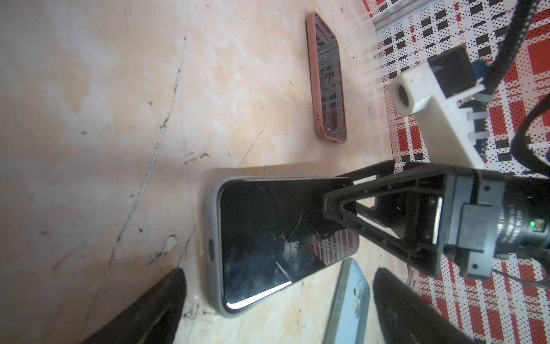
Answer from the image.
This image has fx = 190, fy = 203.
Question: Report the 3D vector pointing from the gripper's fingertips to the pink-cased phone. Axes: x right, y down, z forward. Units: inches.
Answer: (2.4, -6.1, 5.8)

